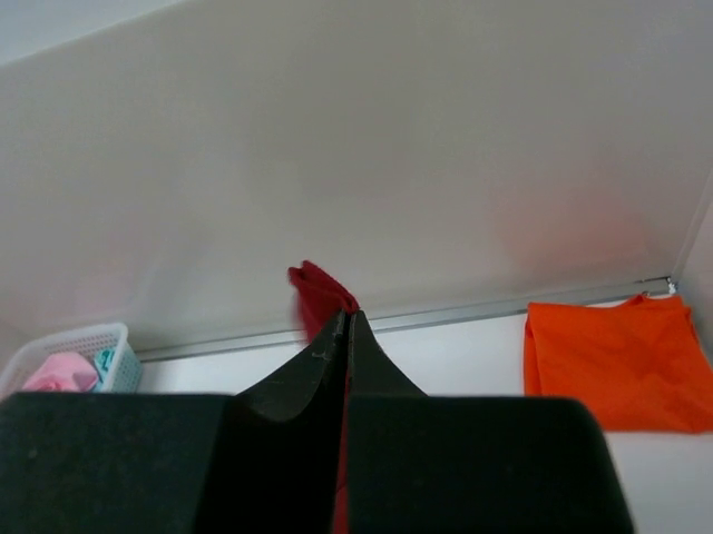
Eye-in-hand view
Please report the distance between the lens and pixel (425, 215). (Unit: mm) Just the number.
582

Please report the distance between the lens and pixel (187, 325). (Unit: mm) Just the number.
814

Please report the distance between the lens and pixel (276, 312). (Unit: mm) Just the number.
773

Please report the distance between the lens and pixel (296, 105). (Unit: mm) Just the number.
462

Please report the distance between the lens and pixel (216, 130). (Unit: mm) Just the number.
486

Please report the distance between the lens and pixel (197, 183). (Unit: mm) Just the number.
544

